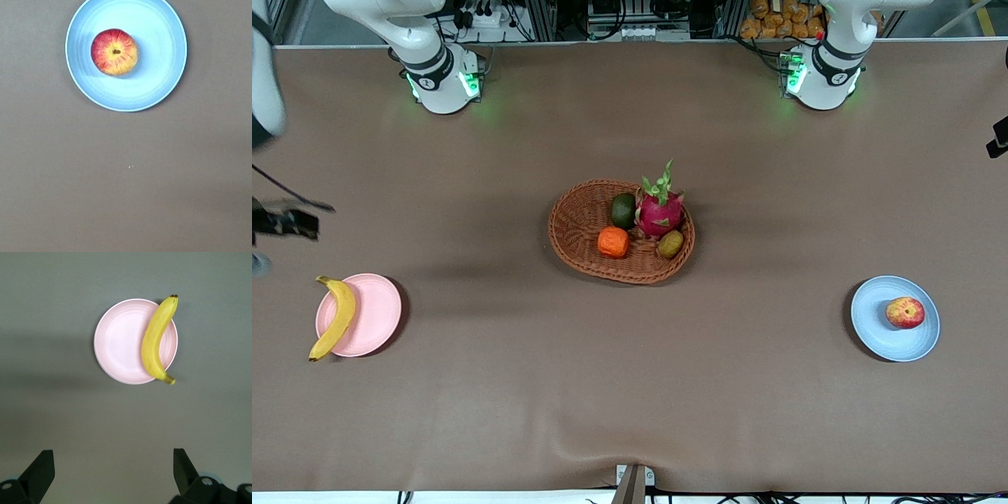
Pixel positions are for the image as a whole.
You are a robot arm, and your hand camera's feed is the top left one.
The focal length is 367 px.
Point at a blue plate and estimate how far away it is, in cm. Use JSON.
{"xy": [160, 82], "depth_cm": 61.6}
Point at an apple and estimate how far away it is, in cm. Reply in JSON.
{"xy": [114, 52], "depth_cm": 56.0}
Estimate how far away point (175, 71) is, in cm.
60.8
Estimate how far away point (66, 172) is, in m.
0.667
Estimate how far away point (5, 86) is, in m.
0.637
